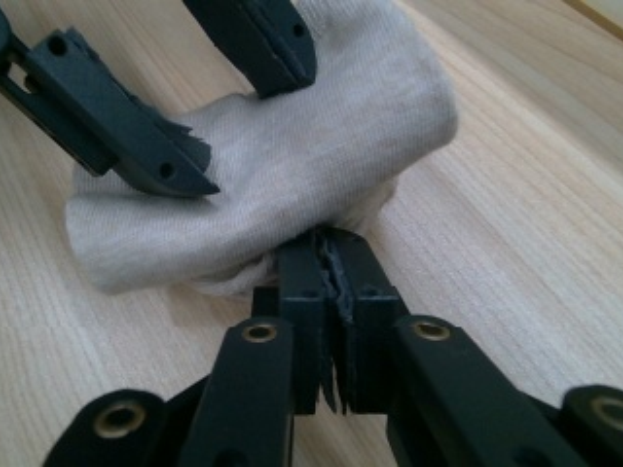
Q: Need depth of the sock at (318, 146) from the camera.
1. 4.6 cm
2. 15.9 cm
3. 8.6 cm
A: 3. 8.6 cm
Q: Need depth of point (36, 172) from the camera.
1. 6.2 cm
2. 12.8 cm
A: 2. 12.8 cm
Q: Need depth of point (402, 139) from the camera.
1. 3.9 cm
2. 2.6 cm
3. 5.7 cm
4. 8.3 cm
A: 4. 8.3 cm
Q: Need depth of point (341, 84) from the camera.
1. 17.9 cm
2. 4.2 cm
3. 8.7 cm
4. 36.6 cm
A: 3. 8.7 cm
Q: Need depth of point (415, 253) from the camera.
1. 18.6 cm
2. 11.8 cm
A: 2. 11.8 cm
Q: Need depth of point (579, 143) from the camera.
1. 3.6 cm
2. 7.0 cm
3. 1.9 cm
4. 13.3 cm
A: 4. 13.3 cm
